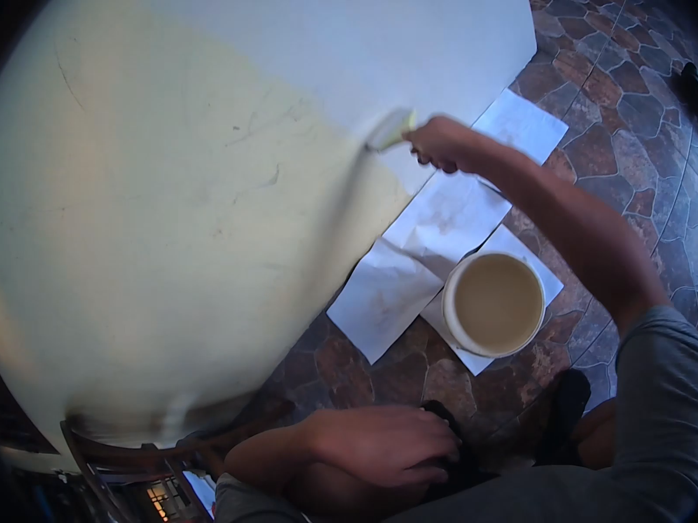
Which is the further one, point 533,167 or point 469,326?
point 469,326

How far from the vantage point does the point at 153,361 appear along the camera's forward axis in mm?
481

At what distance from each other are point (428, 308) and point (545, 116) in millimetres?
615

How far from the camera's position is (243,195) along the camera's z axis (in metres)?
0.37

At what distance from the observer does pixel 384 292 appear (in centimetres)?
68.7

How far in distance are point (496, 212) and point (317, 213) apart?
0.42 m

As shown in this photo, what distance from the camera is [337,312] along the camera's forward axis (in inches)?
30.36

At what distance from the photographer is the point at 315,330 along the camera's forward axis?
82.9 cm

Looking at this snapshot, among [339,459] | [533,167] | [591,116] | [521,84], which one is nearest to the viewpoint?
[339,459]

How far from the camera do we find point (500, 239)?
543 mm

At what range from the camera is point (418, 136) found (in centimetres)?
30.7

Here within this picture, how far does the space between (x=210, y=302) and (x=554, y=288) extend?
0.74 m

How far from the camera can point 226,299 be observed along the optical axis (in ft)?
1.69

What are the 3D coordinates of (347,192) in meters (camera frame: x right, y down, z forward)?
(-0.004, -0.132, 0.504)

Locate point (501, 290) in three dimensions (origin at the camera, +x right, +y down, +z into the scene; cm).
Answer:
(31.9, 6.1, 49.4)

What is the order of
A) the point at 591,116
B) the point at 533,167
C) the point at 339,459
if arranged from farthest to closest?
1. the point at 591,116
2. the point at 533,167
3. the point at 339,459

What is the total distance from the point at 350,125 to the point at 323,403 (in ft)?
2.62

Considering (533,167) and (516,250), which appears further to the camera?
(516,250)

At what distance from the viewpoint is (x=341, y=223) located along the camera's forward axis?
564mm

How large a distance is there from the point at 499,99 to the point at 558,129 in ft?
0.61

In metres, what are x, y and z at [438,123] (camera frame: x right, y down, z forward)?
(0.105, -0.167, 0.278)

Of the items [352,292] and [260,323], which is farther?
[352,292]

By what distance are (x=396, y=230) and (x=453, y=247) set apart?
0.16m
